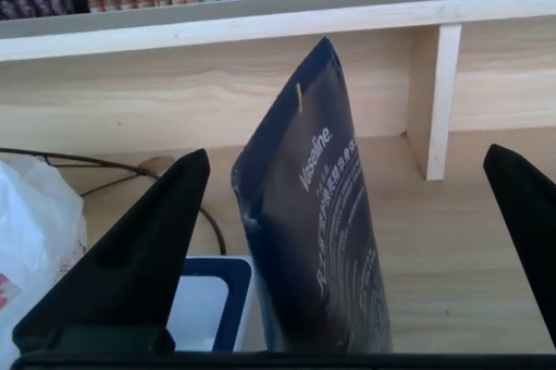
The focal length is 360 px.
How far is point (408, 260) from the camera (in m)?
0.295
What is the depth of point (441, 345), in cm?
23.4
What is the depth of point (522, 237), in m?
0.099
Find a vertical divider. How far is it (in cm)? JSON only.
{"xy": [436, 38], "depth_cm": 30.6}
